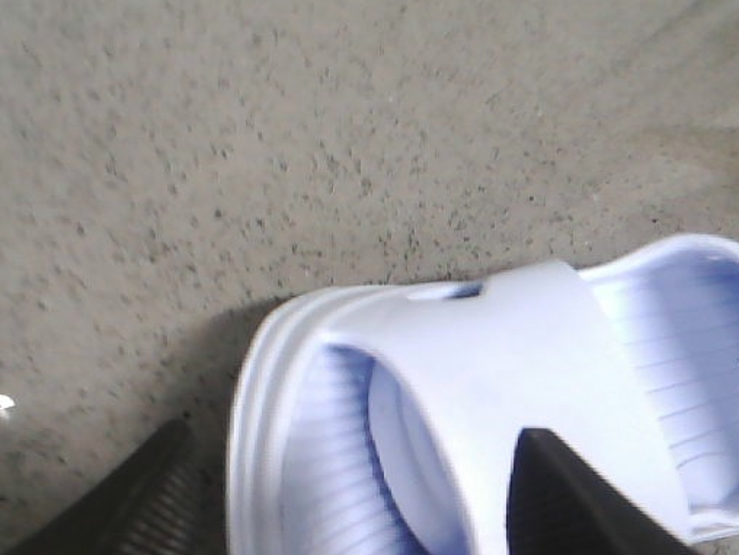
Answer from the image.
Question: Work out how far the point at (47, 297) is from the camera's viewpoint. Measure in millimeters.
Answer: ~185 mm

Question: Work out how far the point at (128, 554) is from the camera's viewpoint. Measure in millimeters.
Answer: ~79 mm

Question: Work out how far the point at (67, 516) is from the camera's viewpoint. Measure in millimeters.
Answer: ~82 mm

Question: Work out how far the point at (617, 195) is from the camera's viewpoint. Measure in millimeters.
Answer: ~371 mm

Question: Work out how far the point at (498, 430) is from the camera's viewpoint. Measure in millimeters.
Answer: ~180 mm

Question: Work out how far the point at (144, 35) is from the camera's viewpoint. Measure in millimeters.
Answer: ~238 mm

